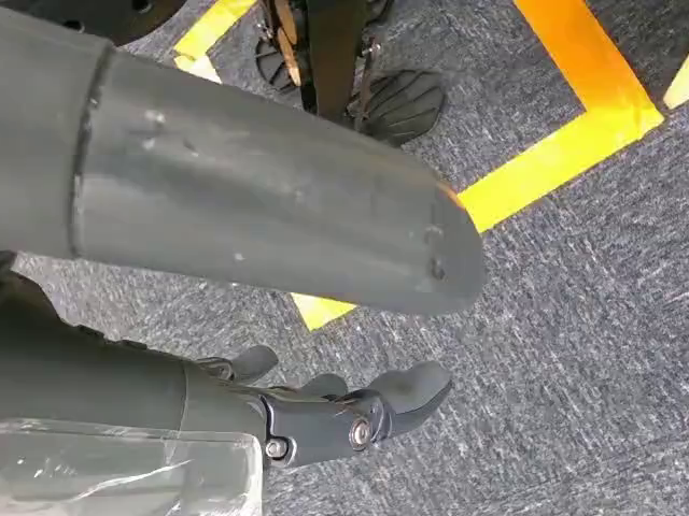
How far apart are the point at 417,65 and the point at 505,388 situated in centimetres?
43.3

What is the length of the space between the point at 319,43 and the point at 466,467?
0.51 metres

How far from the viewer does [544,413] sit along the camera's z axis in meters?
0.55

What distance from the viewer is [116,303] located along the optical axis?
32.69 inches

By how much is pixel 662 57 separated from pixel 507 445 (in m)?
0.48

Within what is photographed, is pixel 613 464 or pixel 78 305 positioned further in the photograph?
pixel 78 305

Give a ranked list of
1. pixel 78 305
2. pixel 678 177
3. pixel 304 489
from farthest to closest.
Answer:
1. pixel 78 305
2. pixel 304 489
3. pixel 678 177

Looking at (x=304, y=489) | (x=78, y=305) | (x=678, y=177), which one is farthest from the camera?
(x=78, y=305)

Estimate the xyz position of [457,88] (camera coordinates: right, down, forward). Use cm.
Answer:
(14.4, -21.9, 60.6)

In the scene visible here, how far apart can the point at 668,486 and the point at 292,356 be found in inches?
18.59

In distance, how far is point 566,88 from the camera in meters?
0.56

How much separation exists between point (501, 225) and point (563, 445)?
10.56 inches

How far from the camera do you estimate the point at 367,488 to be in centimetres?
63.1

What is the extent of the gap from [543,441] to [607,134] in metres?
0.36

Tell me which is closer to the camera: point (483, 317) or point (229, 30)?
point (483, 317)

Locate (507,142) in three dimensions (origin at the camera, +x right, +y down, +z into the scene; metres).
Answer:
(0.200, -0.143, 0.580)

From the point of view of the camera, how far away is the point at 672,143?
0.52 metres

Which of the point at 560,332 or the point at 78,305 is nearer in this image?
the point at 560,332

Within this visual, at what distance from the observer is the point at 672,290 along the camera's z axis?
1.678 ft

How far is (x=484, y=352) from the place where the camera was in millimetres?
584

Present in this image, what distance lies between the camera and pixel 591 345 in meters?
0.54

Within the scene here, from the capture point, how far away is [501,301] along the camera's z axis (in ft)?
1.90

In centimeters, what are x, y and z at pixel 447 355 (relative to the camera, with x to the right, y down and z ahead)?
(13.1, 12.5, 60.2)
